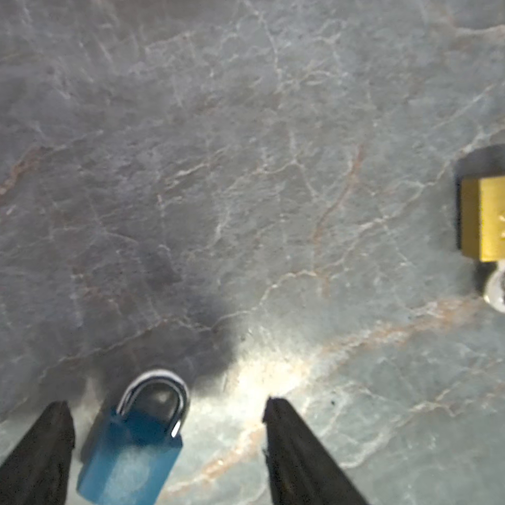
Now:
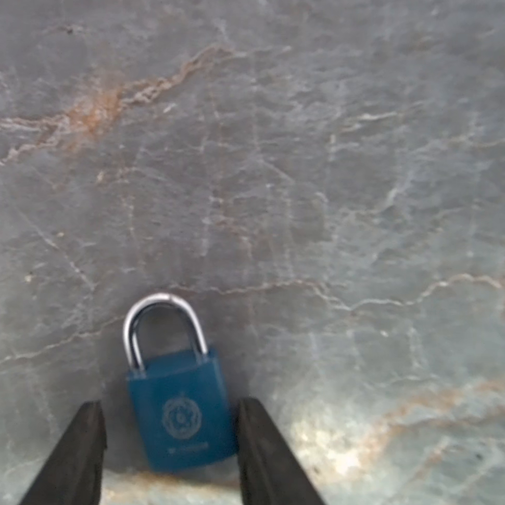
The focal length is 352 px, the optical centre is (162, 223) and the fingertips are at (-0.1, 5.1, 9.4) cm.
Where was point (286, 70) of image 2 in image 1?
[104, 151]
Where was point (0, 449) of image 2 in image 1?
out of view
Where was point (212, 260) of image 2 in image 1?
[89, 326]
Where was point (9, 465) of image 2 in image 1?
out of view
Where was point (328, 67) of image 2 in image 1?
[139, 140]
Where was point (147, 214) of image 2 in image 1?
[19, 307]
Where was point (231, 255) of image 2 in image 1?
[104, 318]
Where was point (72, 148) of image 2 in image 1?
out of view
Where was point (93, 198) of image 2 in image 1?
out of view
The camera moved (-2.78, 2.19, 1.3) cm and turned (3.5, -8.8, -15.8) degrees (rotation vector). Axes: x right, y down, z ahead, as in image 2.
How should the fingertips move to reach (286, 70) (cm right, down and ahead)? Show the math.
Same point in image 1: (104, 151)
Lens distortion: small
With the camera's turn undone = (104, 151) rotated by (-3.5, 8.8, 15.8) degrees = (177, 168)
Disparity in x = 177 - 286 = -109 px
Pixels from centre = 177 - 162 = 15 px
Depth = (focal length × move right - pixels from centre × move ahead) / disparity = (352 × (-2.78) - 15 × 1.3) / (-109) = (-978.56 - 19.5) / (-109) = -998.06 / (-109) = 9.2 cm
Right of the camera ≈ 3.2 cm
Down from the camera ≈ -3.7 cm
Offset = (right, down, depth) - fingertips = (3.2, -3.7, 9.2) - (-0.1, 5.1, 9.4) = (3.3, -8.8, -0.2) cm
Is that point where the fingertips would close? no
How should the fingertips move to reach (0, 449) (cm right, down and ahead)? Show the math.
Same point in image 1: out of view, so can't triangulate
Depth ≈ 10.6 cm
Right of the camera ≈ -4.9 cm
Down from the camera ≈ 6.4 cm
Offset = (right, down, depth) - fingertips = (-4.9, 6.4, 10.6) - (-0.1, 5.1, 9.4) = (-4.8, 1.3, 1.2) cm
Is that point where the fingertips would close? maybe
